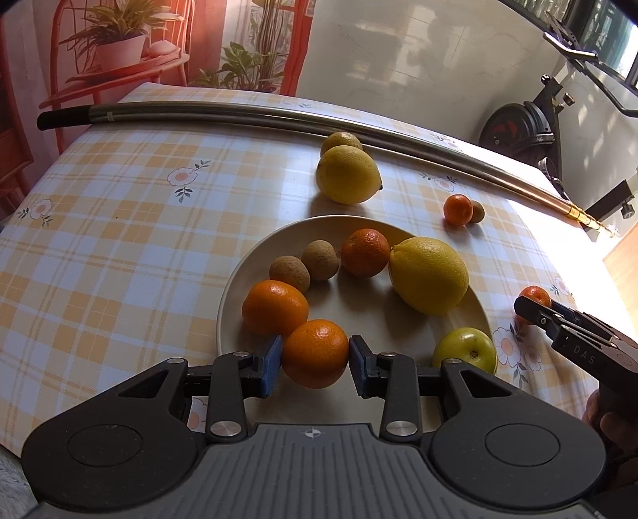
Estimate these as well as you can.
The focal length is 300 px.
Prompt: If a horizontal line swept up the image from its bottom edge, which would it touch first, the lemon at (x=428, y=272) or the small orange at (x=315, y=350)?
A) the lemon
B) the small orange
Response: B

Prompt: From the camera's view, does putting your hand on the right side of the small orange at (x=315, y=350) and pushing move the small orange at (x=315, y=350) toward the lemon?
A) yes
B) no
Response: B

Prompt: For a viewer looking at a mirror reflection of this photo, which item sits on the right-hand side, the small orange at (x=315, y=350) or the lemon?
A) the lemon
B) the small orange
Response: B

